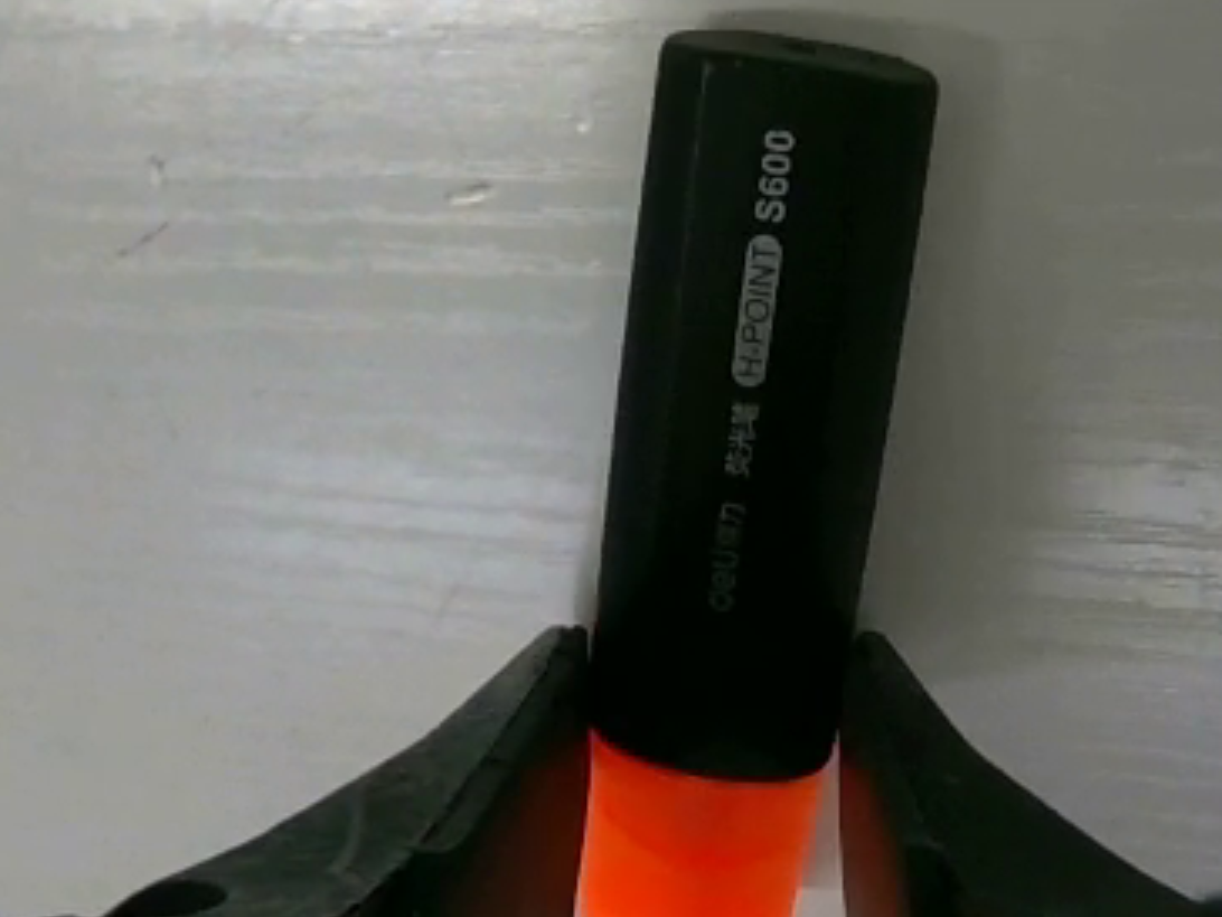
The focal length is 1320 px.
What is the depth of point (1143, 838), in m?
0.156
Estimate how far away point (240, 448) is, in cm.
14.3
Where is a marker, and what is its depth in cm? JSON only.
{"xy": [790, 146], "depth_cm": 11.0}
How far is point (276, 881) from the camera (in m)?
0.078
